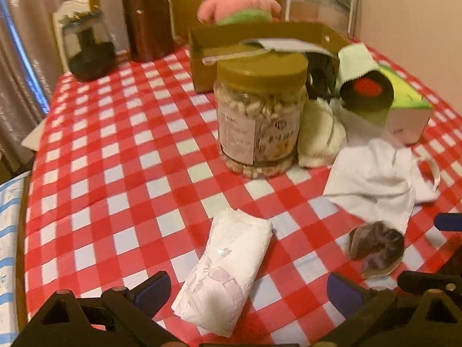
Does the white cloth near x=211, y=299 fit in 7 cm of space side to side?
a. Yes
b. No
a.

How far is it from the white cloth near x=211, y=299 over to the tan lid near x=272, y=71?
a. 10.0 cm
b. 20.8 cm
b.

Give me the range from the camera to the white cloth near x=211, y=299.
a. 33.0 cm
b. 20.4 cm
b.

